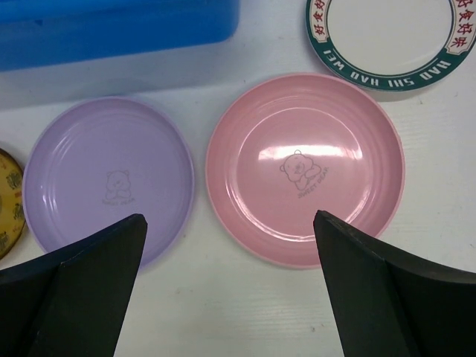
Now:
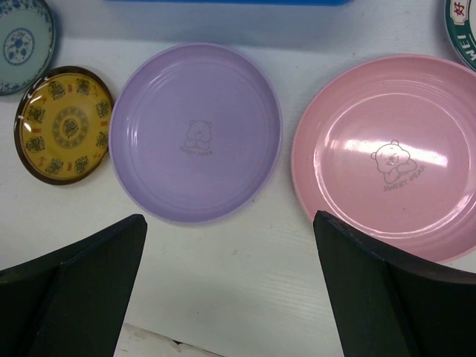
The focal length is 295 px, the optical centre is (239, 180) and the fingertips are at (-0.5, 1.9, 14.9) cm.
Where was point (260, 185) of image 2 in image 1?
[184, 220]
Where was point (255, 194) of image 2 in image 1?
[182, 229]
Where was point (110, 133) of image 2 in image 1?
[24, 203]
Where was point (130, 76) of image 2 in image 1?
[36, 140]
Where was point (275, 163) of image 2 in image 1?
[193, 195]
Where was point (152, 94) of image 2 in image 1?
[63, 155]
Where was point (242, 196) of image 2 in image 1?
[171, 234]
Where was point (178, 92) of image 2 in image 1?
[88, 148]
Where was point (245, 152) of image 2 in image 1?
[165, 191]
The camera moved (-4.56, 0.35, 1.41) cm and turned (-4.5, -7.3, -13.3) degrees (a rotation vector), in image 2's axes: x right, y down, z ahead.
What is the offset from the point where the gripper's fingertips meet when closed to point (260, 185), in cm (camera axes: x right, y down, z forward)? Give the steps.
Same point in image 1: (184, 220)
Lens distortion: small
Without the rotation = (184, 220) rotated by (4.5, 7.3, 13.3) degrees = (217, 187)
Parallax in x = 217 - 260 = -43 px
Pixels from centre = 217 - 239 = -22 px
Depth = (focal length * move right - pixels from centre * move ahead) / parallax = (295 * (-4.56) - (-22) * 1.41) / (-43) = (-1345.2 - (-31.02)) / (-43) = -1314.18 / (-43) = 30.6 cm
Right of the camera = (x - centre x) * depth / focal length = (260 - 239) * 30.6 / 295 = 2.2 cm
Down from the camera = (y - centre y) * depth / focal length = (185 - 180) * 30.6 / 295 = 0.5 cm
Offset = (right, down, depth) - fingertips = (2.2, 0.5, 30.6) - (-0.5, 1.9, 14.9) = (2.7, -1.4, 15.7) cm
Between the fingers? no
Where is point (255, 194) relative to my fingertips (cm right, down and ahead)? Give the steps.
Same point in image 1: (182, 229)
Lens distortion: small
Without the rotation = (182, 229) rotated by (4.5, 7.3, 13.3) degrees = (213, 195)
Parallax in x = 213 - 255 = -42 px
Pixels from centre = 213 - 239 = -26 px
Depth = (focal length * move right - pixels from centre * move ahead) / parallax = (295 * (-4.56) - (-26) * 1.41) / (-42) = (-1345.2 - (-36.66)) / (-42) = -1308.54 / (-42) = 31.2 cm
Right of the camera = (x - centre x) * depth / focal length = (255 - 239) * 31.2 / 295 = 1.7 cm
Down from the camera = (y - centre y) * depth / focal length = (194 - 180) * 31.2 / 295 = 1.5 cm
Offset = (right, down, depth) - fingertips = (1.7, 1.5, 31.2) - (-0.5, 1.9, 14.9) = (2.2, -0.4, 16.3) cm
Between the fingers? no
